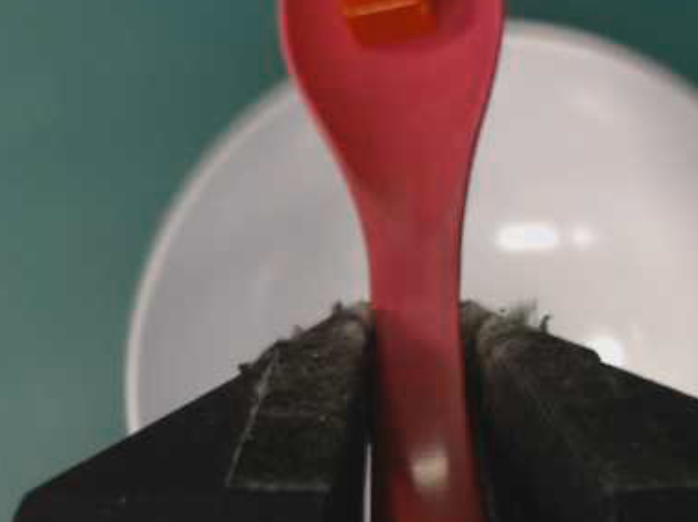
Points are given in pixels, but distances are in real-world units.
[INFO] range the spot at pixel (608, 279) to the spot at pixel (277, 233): 8.2 cm
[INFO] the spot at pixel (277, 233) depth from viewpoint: 29.9 cm
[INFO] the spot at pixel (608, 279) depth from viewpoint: 29.4 cm
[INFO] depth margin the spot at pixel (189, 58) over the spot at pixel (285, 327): 6.6 cm
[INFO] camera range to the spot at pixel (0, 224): 36.8 cm
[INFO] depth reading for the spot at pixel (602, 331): 29.7 cm
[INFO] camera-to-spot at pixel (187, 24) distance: 37.2 cm
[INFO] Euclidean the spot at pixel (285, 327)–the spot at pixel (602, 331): 7.9 cm
